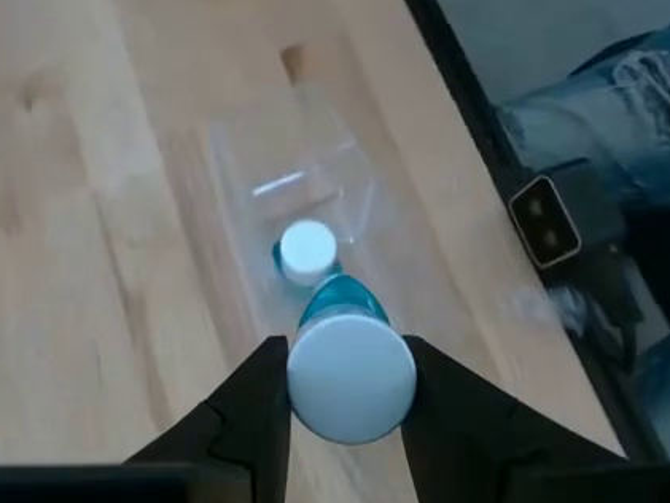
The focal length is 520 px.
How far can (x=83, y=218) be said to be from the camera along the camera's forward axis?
11.81 inches

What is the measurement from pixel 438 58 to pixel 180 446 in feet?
1.046

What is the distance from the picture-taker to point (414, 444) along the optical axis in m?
0.091

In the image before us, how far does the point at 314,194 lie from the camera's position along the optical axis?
1.012ft

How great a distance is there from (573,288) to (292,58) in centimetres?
21.7

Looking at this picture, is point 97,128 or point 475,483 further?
point 97,128

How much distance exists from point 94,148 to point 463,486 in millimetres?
309

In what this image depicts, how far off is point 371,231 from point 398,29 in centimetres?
13.8

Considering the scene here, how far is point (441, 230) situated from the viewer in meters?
0.306

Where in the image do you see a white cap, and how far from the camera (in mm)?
(352, 376), 88 mm

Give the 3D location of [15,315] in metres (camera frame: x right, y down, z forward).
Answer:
(-0.186, 0.037, 0.283)

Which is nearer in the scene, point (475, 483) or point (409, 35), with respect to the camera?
point (475, 483)

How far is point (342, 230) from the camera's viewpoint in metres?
0.304

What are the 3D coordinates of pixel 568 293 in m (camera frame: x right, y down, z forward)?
(0.126, 0.023, 0.290)

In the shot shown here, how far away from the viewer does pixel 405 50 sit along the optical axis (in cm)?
33.6

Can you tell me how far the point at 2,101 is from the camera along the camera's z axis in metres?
0.319

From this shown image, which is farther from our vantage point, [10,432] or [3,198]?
[3,198]

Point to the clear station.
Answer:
(295, 188)

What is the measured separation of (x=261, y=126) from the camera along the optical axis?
1.048 ft
